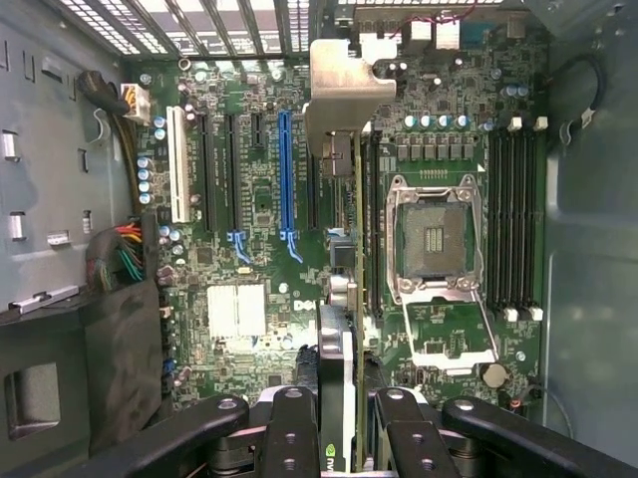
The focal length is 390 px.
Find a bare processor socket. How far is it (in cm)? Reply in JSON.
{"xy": [433, 239], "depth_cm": 31.3}
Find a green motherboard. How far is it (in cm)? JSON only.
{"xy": [250, 199], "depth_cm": 30.8}
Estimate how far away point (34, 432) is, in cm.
18.1
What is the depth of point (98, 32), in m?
0.246
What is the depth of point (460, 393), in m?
0.327
